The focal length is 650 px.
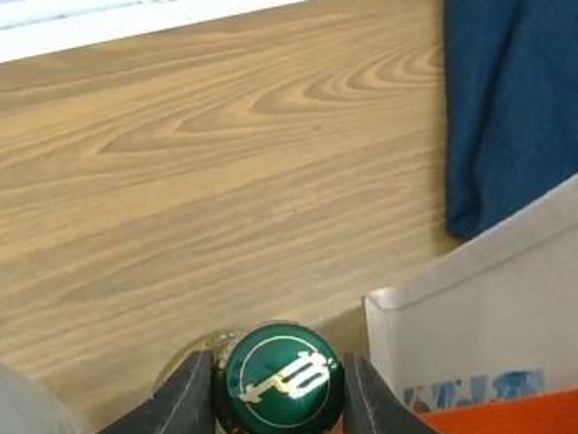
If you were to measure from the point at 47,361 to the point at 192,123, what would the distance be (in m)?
0.157

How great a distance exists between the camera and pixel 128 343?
1.107 ft

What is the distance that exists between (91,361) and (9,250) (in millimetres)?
73

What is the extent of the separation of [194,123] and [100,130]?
0.175ft

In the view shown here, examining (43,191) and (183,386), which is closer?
(183,386)

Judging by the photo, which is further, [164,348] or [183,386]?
[164,348]

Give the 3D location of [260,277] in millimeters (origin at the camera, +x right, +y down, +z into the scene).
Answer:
(-16, 34, 364)

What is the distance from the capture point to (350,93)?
41.8 centimetres

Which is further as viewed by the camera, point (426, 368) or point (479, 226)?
point (479, 226)

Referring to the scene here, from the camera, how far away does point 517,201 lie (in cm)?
36.7

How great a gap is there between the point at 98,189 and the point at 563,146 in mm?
274

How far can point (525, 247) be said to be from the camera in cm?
22.0

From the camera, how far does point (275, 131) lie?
39.8 centimetres

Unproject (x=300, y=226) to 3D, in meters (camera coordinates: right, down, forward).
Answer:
(0.007, 0.006, 0.380)

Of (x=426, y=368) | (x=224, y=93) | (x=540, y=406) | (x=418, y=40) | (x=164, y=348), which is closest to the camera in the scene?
(x=540, y=406)

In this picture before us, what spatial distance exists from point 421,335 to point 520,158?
0.131 meters

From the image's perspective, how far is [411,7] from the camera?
452 mm

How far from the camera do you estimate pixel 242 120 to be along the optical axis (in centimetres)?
39.7

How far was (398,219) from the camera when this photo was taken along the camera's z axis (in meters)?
0.394

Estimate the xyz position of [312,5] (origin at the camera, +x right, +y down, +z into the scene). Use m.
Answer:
(0.015, -0.136, 0.436)

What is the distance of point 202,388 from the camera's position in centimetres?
12.4

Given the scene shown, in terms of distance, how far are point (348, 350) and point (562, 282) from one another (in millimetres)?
175

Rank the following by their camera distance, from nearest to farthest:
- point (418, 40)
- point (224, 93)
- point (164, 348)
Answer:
1. point (164, 348)
2. point (224, 93)
3. point (418, 40)
